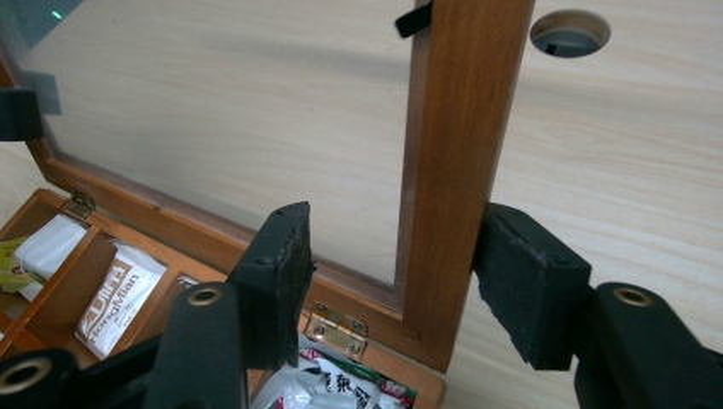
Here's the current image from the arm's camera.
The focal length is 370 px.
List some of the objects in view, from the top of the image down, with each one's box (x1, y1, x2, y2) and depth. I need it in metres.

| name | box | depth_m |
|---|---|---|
| white packet | [15, 215, 85, 281] | 0.207 |
| white packet | [75, 242, 165, 360] | 0.198 |

